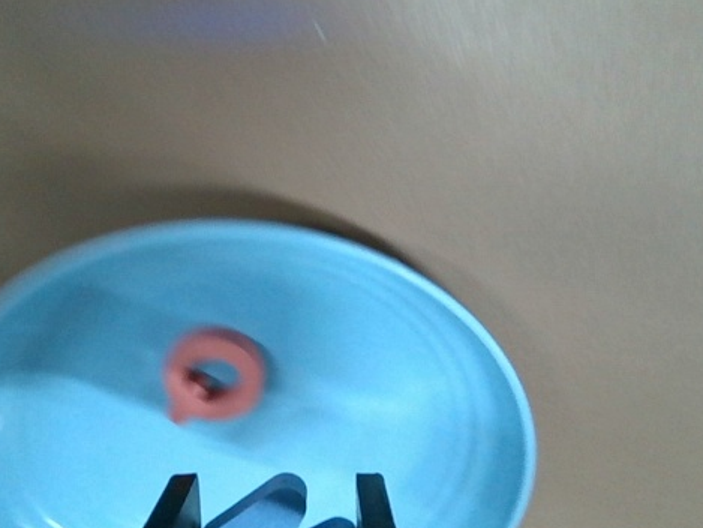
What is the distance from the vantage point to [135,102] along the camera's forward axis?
0.508 feet

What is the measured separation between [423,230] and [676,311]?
91 millimetres

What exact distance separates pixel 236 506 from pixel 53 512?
0.100 metres

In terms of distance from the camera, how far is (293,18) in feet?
0.491

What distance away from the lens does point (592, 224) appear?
180mm

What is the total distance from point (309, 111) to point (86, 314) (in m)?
0.092

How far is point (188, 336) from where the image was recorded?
18.2 cm

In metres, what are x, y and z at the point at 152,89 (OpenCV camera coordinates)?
(-0.053, -0.047, 0.154)

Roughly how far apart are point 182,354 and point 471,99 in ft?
0.376

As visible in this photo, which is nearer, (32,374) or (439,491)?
(32,374)

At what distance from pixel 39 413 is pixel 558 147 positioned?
0.185m

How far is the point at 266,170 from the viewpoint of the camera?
16.6cm

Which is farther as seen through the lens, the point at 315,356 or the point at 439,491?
the point at 439,491

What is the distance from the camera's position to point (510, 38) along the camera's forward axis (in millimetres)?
156

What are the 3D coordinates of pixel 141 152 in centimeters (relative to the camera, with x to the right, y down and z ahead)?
(-5.9, -3.1, 16.1)

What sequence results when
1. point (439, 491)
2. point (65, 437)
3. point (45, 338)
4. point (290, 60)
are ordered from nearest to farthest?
point (290, 60)
point (45, 338)
point (65, 437)
point (439, 491)

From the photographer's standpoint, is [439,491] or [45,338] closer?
[45,338]

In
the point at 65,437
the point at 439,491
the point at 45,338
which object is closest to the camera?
the point at 45,338

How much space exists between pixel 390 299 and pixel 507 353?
0.049 m

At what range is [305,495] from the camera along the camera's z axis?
153 mm

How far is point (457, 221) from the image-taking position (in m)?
0.177

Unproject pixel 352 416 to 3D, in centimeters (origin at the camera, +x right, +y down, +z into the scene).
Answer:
(0.0, 5.3, 20.2)

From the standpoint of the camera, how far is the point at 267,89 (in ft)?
0.513
